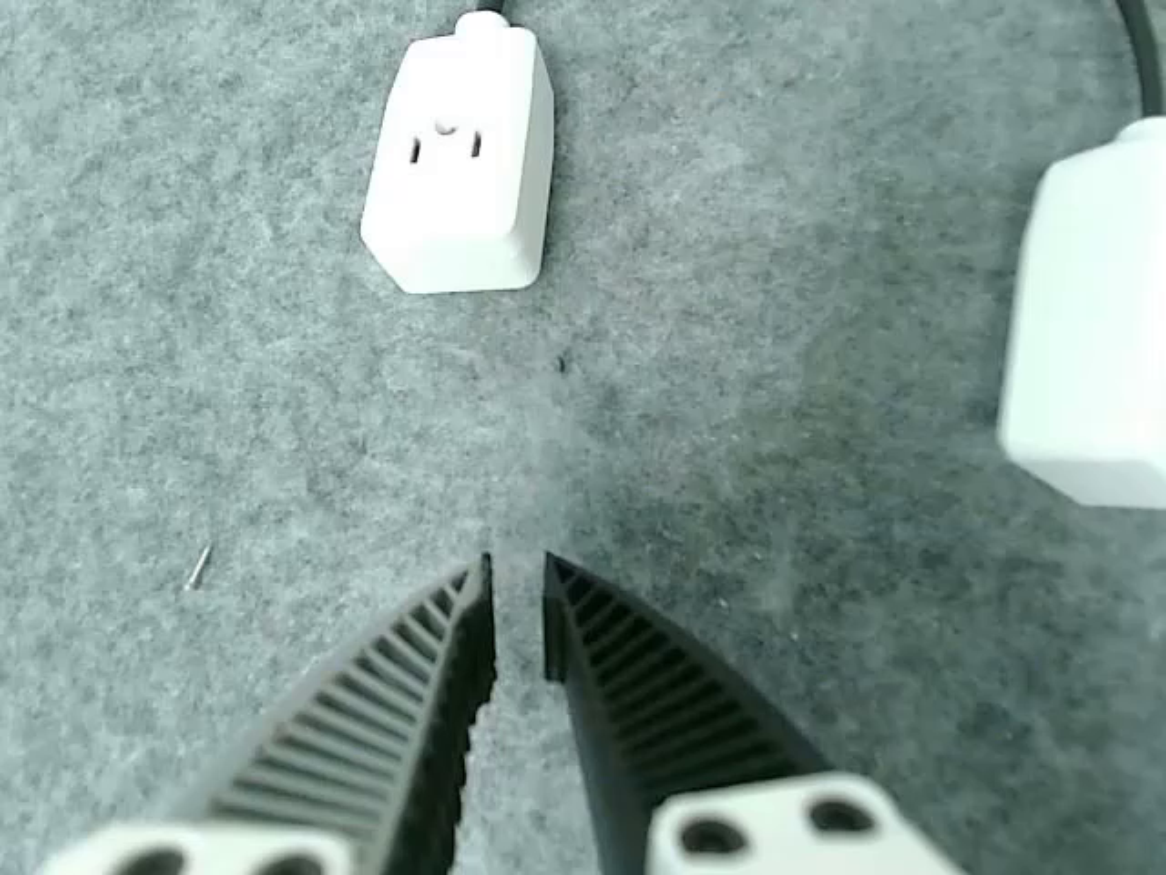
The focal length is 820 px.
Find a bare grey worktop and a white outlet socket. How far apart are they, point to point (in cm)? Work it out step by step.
Bare grey worktop: pixel (221, 403), depth: about 17.6 cm
White outlet socket: pixel (460, 164), depth: about 14.7 cm
Gap across the image: about 6.9 cm
Depth gap = 17.6 - 14.7 = 2.9 cm
Total distance = sqrt(gap across the image^2 + depth gap^2) = sqrt(6.9^2 + 2.9^2) = 7.5 cm
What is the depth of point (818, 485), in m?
0.143
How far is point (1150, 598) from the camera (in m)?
0.128
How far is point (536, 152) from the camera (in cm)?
15.3
